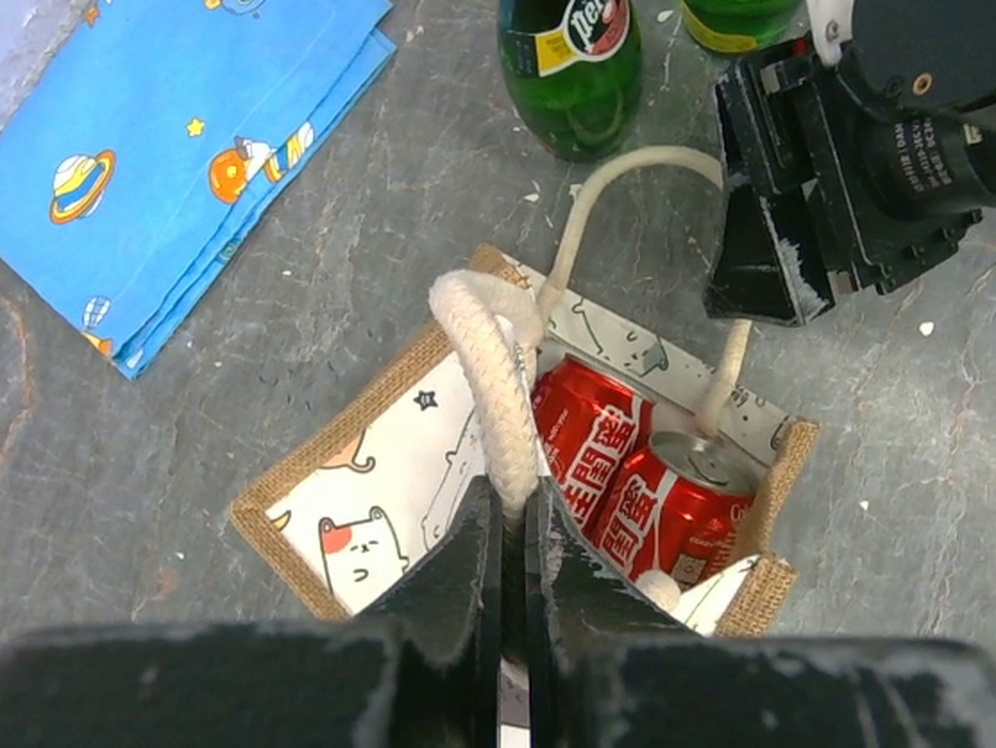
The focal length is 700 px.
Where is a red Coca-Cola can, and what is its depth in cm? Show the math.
Pixel: (682, 494)
Edge pixels: (613, 486), (733, 537)
Size in the image = √((733 − 613)² + (537 − 486)²) = 130 px
Actual size ≈ 5.9 cm
Depth = focal length × actual size / size in the image = 700 × 5.9 / 130 = 31.8 cm
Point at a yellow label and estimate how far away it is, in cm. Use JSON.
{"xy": [705, 36], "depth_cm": 37.2}
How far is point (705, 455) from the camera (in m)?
0.343
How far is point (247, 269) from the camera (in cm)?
43.6
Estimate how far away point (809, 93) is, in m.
0.238
